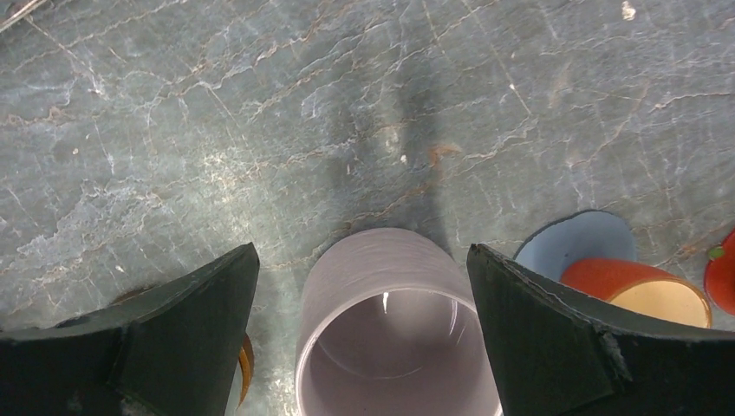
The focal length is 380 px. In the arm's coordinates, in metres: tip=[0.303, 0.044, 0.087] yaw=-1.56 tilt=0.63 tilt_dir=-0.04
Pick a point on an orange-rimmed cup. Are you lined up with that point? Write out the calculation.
Orange-rimmed cup: at (628, 283)
Spot straight below the gripper: (358, 202)
Offset right in the picture ≈ 0.136 m
Offset up in the picture ≈ -0.030 m
Picture right, in the arm's axes = (cos(yaw), sin(yaw)) = (cos(-1.56), sin(-1.56)) = (0.011, -1.000)
Picture up, in the arm's axes = (-sin(yaw), cos(yaw)) = (1.000, 0.011)
Move = offset right × picture right + offset up × picture up = 0.136 × (0.011, -1.000) + (-0.030) × (1.000, 0.011) = (-0.029, -0.136) m
Goal = tip + move = (0.303, 0.044) + (-0.029, -0.136) = (0.274, -0.092) m
Distance to move = √((-0.029)² + (-0.136)²) = 0.139 m
Lined up (within 0.02 m)? 0.139 ≥ 0.02, so no
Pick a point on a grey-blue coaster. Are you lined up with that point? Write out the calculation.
Grey-blue coaster: at (590, 234)
Spot straight below the gripper: (358, 202)
Offset right in the picture ≈ 0.147 m
Offset up in the picture ≈ -0.023 m
Picture right, in the arm's axes = (cos(yaw), sin(yaw)) = (cos(-1.56), sin(-1.56)) = (0.011, -1.000)
Picture up, in the arm's axes = (-sin(yaw), cos(yaw)) = (1.000, 0.011)
Move = offset right × picture right + offset up × picture up = 0.147 × (0.011, -1.000) + (-0.023) × (1.000, 0.011) = (-0.021, -0.147) m
Goal = tip + move = (0.303, 0.044) + (-0.021, -0.147) = (0.282, -0.103) m
Distance to move = √((-0.021)² + (-0.147)²) = 0.148 m
Lined up (within 0.02 m)? 0.148 ≥ 0.02, so no
